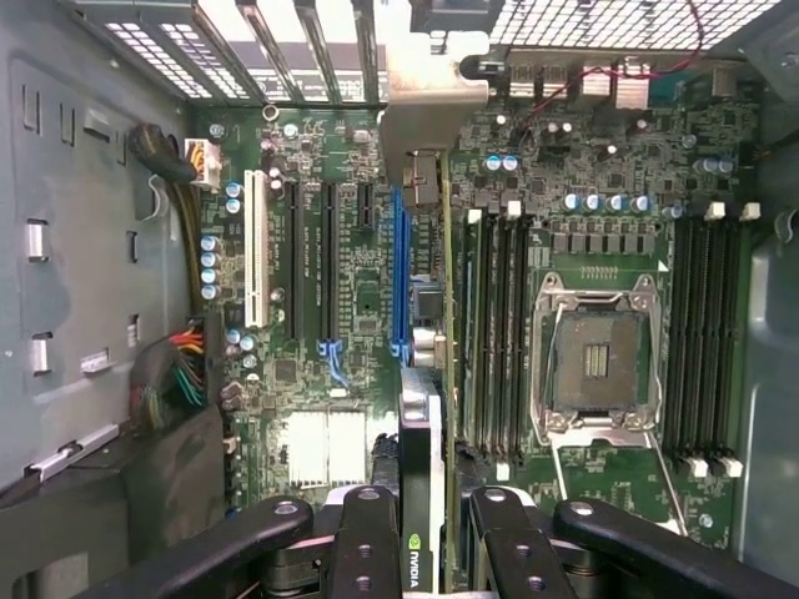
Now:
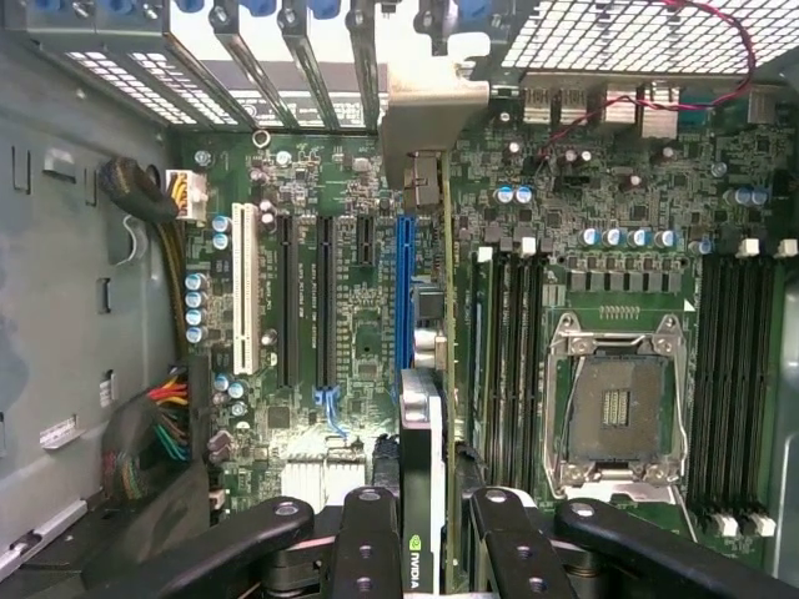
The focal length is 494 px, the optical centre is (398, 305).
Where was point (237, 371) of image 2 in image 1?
[248, 324]
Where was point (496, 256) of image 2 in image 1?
[485, 218]
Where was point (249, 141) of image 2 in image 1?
[259, 115]
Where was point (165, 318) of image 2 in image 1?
[182, 275]
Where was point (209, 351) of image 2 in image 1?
[221, 308]
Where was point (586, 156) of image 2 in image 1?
[567, 127]
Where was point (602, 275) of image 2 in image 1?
[583, 237]
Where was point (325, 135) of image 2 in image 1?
[328, 110]
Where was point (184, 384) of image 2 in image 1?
[200, 335]
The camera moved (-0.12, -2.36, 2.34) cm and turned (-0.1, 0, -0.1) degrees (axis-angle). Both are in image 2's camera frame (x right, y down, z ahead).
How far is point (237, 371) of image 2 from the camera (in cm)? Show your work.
Match in image 1: (248, 324)
Lens distortion: small
With the camera's turn undone = (248, 324) rotated by (0.1, 0, 0.1) degrees = (248, 323)
Shift in y = 323 - 371 = -48 px
Pixels from centre = 323 - 305 = 18 px
Depth = (focal length * move down - pixels from centre * move ahead) / shift = (494 * (-2.36) - 18 * 2.34) / (-48) = (-1165.84 - 42.12) / (-48) = -1207.96 / (-48) = 25.2 cm
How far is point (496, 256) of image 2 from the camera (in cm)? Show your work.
Match in image 1: (485, 218)
Lens distortion: small
With the camera's turn undone = (485, 218) rotated by (0.1, 0, 0.1) degrees = (485, 217)
Shift in y = 217 - 256 = -39 px
Pixels from centre = 217 - 305 = -88 px
Depth = (focal length * move down - pixels from centre * move ahead) / shift = (494 * (-2.36) - (-88) * 2.34) / (-39) = (-1165.84 - (-205.92)) / (-39) = -959.92 / (-39) = 24.6 cm
